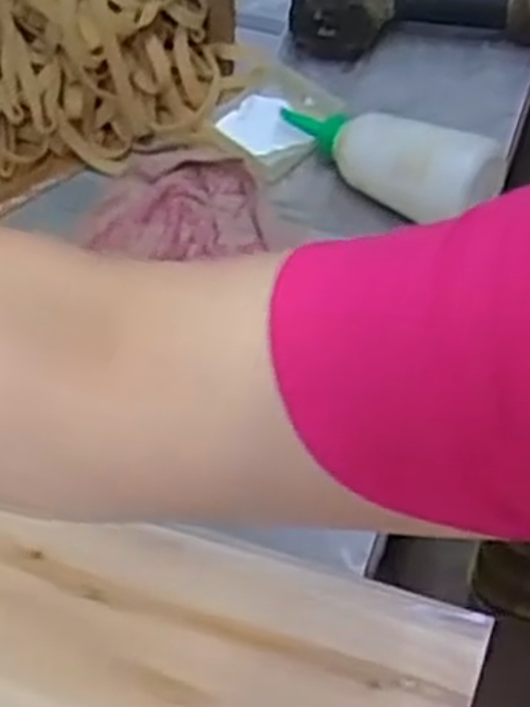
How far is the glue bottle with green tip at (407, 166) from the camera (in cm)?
66.4
